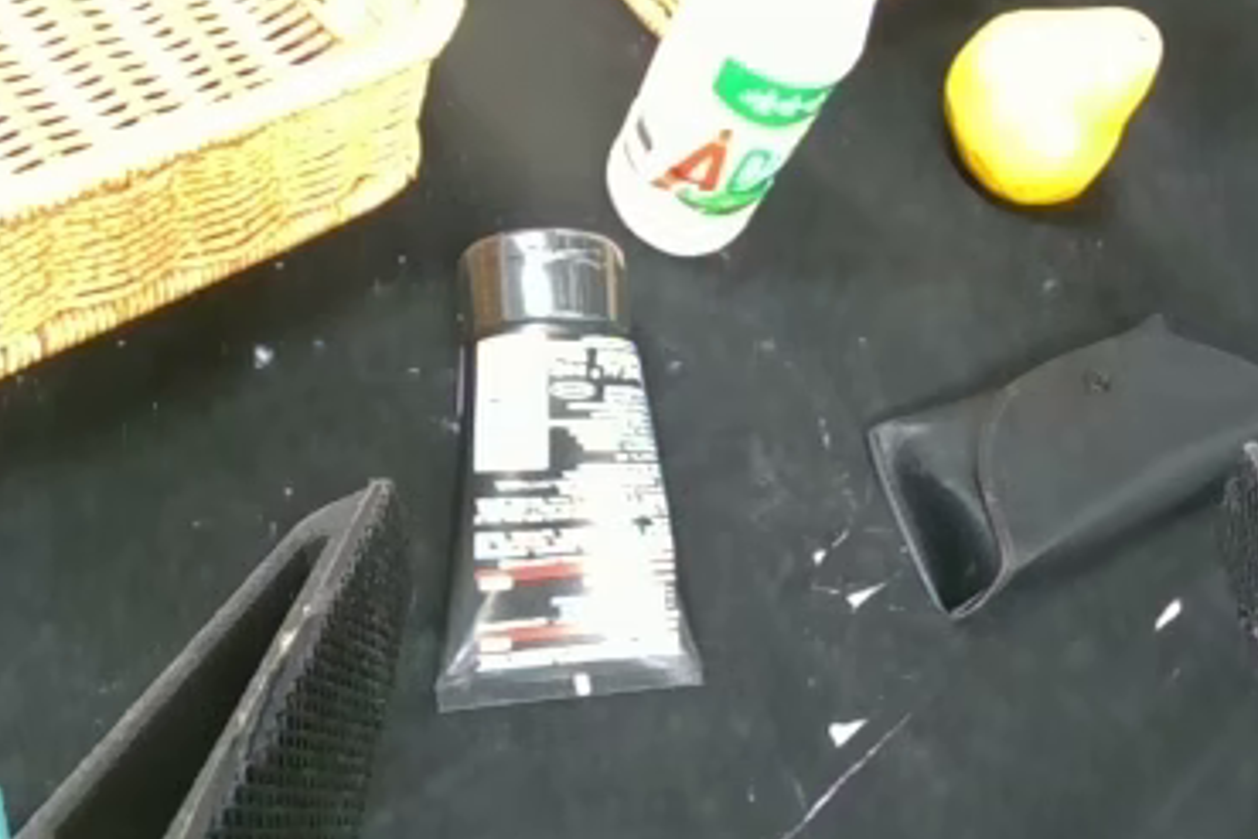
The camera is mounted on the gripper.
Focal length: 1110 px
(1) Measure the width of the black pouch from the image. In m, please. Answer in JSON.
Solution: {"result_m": 0.06}
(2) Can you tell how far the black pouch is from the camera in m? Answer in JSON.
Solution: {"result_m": 0.37}
